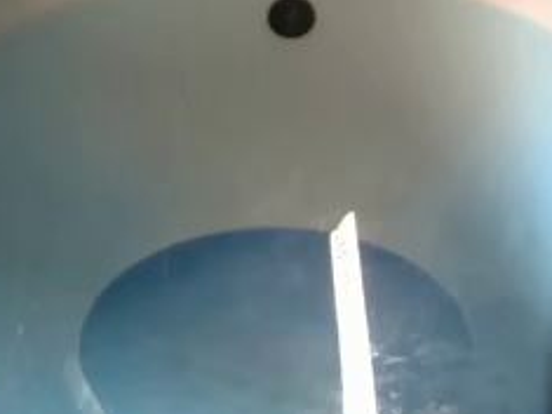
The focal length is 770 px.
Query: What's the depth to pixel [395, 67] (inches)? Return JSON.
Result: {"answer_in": 2.4}
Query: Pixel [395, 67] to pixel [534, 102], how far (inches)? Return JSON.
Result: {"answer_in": 0.5}
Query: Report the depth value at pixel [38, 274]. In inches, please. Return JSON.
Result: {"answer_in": 2.9}
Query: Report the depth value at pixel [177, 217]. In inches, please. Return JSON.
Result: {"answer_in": 2.8}
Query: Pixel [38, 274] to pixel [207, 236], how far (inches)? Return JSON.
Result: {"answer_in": 0.7}
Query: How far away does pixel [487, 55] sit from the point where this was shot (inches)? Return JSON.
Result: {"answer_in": 2.4}
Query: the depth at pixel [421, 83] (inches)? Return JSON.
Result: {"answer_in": 2.4}
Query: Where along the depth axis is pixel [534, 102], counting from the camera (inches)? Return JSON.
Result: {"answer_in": 2.5}
